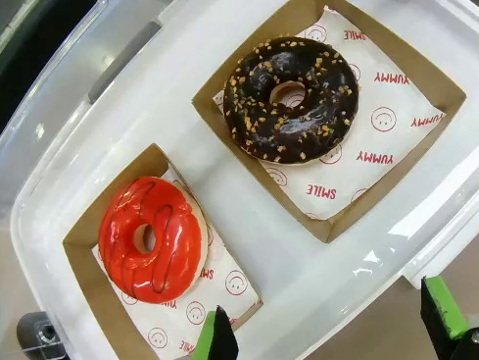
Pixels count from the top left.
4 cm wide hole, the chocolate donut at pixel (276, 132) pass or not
No.
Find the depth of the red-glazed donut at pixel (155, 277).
About 23.2 cm.
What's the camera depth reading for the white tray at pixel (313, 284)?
About 23.7 cm.
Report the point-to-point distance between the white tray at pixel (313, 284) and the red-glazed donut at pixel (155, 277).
About 11.1 cm.
